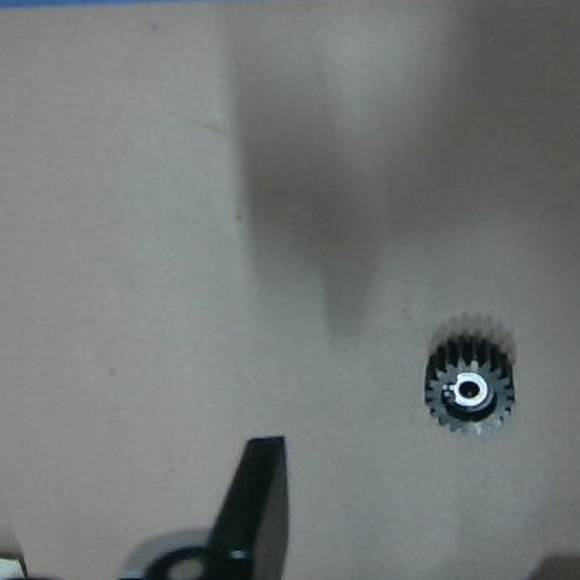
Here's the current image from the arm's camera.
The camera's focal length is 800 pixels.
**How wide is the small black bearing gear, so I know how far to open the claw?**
~2.2 cm

